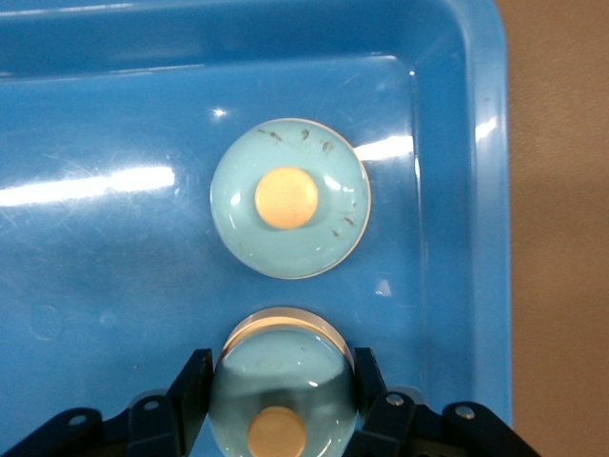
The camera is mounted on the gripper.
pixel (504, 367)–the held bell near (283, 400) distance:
8.2 centimeters.
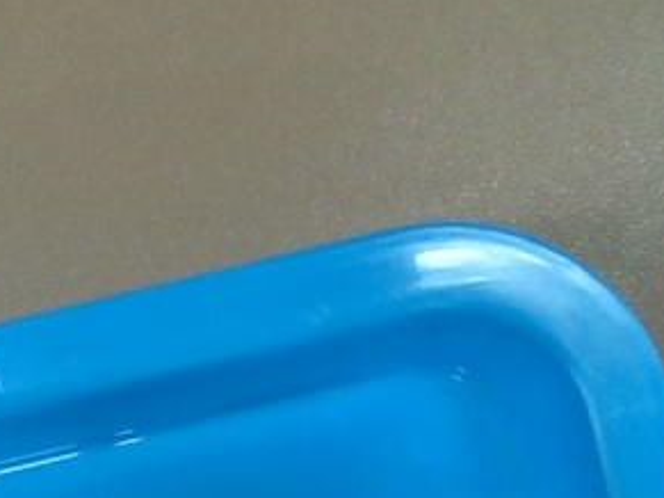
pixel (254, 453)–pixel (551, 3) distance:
10.4 centimeters.
